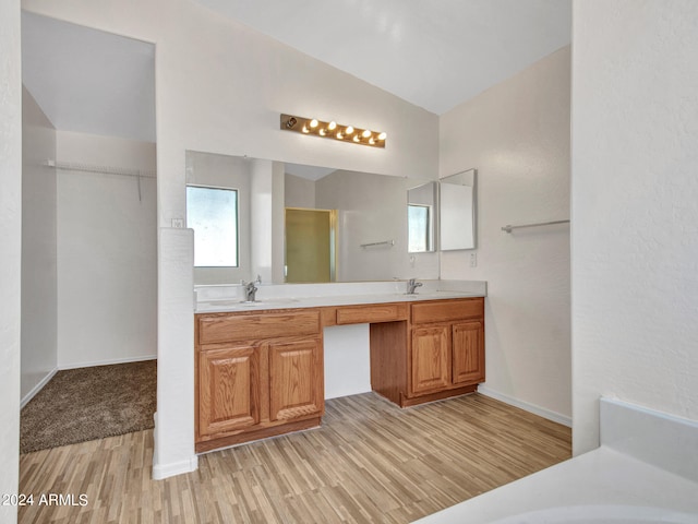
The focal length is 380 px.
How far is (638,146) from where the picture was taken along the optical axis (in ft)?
2.56

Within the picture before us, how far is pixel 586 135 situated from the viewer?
0.87 meters

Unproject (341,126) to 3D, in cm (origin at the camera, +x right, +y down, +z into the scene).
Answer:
(-6, -109, 301)

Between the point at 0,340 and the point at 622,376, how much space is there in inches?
46.0

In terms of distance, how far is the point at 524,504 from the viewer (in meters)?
0.66

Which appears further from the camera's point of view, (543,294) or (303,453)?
(543,294)

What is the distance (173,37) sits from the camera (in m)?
2.40

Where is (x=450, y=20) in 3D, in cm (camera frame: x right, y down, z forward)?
(63, -149, 231)

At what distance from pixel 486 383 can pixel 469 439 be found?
0.87 meters

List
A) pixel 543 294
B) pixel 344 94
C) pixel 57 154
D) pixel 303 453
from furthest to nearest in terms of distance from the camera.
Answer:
pixel 57 154 > pixel 344 94 > pixel 543 294 > pixel 303 453

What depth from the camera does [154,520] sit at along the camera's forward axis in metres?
1.56

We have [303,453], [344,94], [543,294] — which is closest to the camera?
[303,453]

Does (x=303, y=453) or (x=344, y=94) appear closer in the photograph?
(x=303, y=453)

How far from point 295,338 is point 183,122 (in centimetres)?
156

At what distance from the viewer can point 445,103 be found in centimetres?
327

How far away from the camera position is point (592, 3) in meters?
0.86

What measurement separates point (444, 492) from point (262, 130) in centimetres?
249

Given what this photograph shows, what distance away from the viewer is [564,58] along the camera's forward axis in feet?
7.93

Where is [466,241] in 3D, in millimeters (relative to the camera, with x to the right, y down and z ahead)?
(996, -171, 3189)

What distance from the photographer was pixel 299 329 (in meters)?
2.32

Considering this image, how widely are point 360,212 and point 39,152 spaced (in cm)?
278

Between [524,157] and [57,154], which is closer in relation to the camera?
[524,157]

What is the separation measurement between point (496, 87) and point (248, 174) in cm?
201
